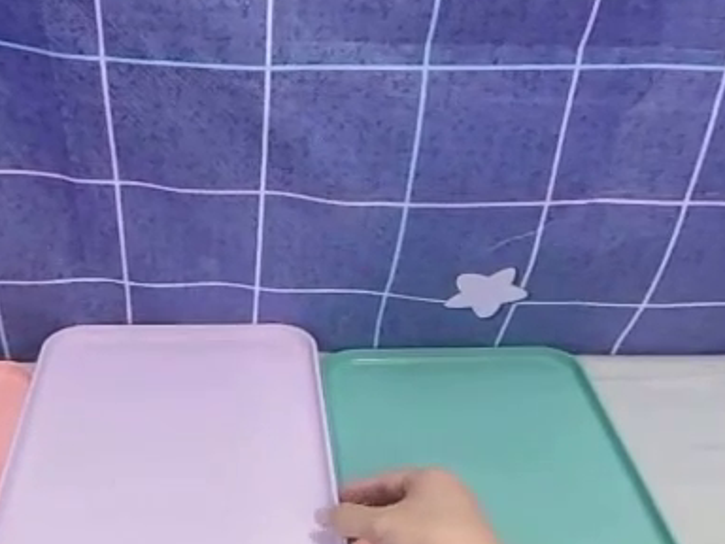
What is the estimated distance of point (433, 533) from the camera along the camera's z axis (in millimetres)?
489

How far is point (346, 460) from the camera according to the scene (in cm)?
65.1

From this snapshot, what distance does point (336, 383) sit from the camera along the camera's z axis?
73.0cm

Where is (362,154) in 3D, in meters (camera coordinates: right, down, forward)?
(-0.001, -0.090, 0.618)

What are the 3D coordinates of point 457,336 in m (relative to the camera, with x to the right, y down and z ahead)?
(0.078, 0.060, 0.766)

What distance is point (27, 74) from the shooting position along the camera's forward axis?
56.8cm

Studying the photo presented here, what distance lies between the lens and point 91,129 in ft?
1.955

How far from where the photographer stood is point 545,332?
2.538 ft

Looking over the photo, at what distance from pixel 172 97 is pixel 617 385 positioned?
1.444 ft

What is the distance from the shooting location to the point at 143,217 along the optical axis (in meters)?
0.654

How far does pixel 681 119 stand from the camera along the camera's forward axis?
25.66 inches

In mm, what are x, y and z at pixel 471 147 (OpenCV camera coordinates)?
(75, -96, 633)

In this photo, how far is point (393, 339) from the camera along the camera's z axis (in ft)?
2.502
